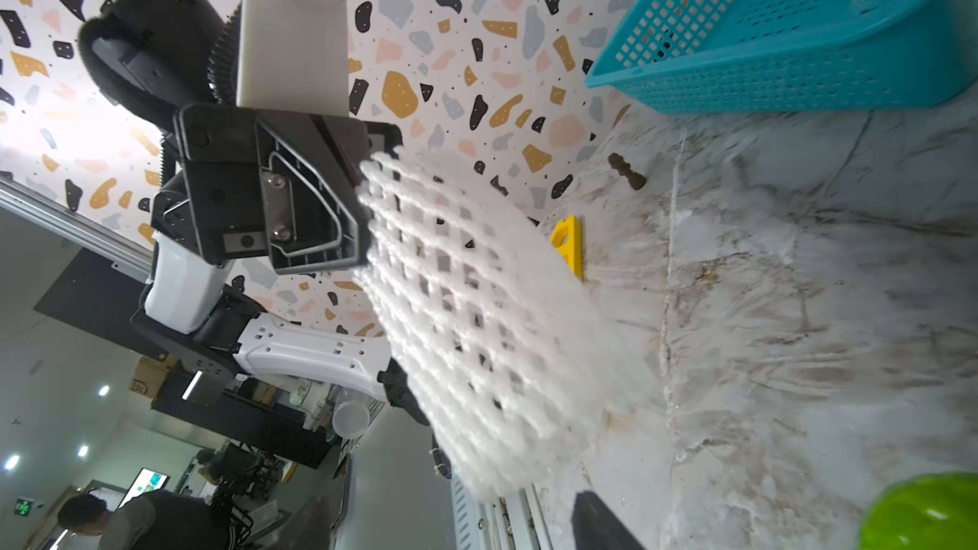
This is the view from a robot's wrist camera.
1. lateral offset of the teal basket at column 878, row 31 from the gripper fingers? (Unit: centimetres)
right: 21.5
2. vertical offset of the teal basket at column 878, row 31 from the tool axis in the gripper's own frame? (Unit: centimetres)
up: 12.1
3. How far does the hand have to reach forward to get level with the teal basket at column 878, row 31? (Unit: centimetres) Digits only.
16.2
